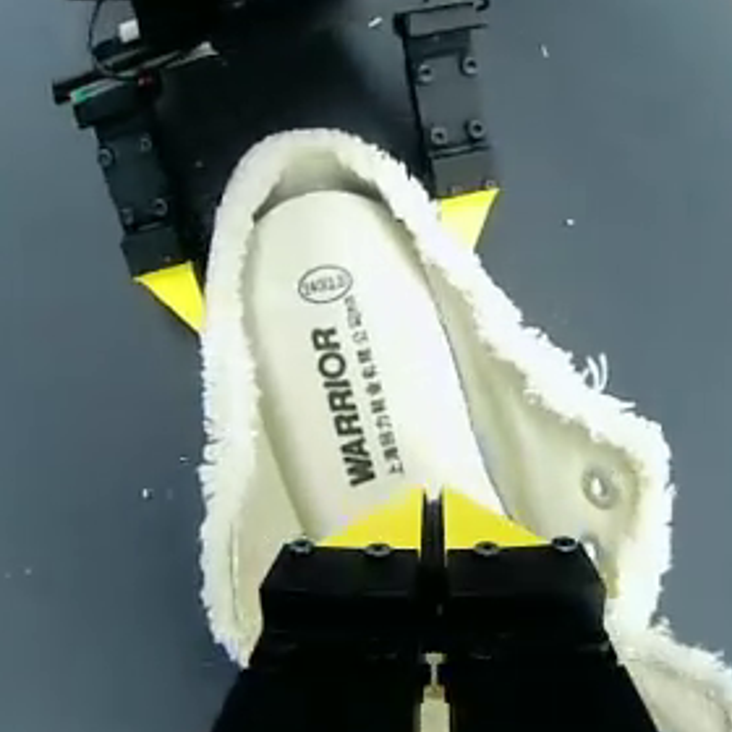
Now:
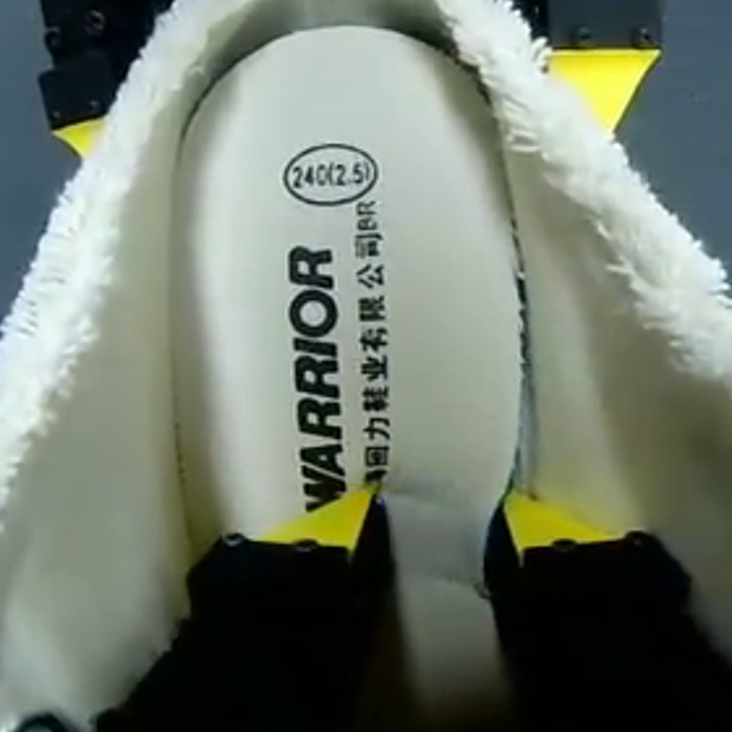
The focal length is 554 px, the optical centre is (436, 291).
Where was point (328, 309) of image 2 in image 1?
[340, 361]
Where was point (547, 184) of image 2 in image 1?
[449, 279]
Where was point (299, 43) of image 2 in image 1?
[291, 206]
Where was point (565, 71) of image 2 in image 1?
[448, 213]
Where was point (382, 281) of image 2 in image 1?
[367, 338]
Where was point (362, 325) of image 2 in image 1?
[361, 365]
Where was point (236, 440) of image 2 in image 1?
[297, 448]
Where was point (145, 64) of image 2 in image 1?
[219, 240]
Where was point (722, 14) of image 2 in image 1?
[545, 124]
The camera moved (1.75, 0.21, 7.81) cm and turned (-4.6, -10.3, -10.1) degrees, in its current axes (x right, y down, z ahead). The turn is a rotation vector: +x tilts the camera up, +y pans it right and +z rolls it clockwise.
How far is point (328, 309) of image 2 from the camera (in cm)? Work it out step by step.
In image 1: (340, 361)
Lens distortion: small
Corrected for the turn = (340, 361) rotated by (4.6, 10.3, 10.1) degrees = (434, 307)
Shift in x = 434 − 328 = 106 px
Pixels from centre = 434 − 436 = -2 px
Depth = (focal length × move right − pixels from centre × move ahead) / shift = (554 × 1.75 − (-2) × 7.81) / 106 = (969.5 − (-15.62)) / 106 = 985.12 / 106 = 9.3 cm
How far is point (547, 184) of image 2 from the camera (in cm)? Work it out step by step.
In image 1: (449, 279)
Lens distortion: small
Corrected for the turn = (449, 279) rotated by (4.6, 10.3, 10.1) degrees = (556, 245)
Shift in y = 245 − 184 = 61 px
Pixels from centre = 245 − 291 = -46 px
Depth = (focal length × move down − pixels from centre × move ahead) / shift = (554 × 0.21 − (-46) × 7.81) / 61 = (116.34 − (-359.26)) / 61 = 475.6 / 61 = 7.8 cm
